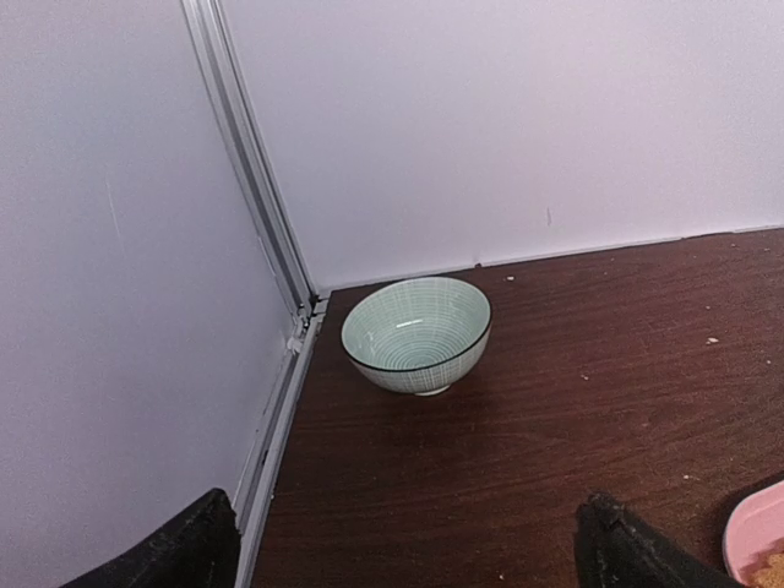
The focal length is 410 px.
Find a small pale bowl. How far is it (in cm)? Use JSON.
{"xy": [418, 333], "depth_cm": 33.2}
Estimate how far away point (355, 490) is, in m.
0.255
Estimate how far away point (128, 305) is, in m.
0.229
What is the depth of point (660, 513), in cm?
18.9
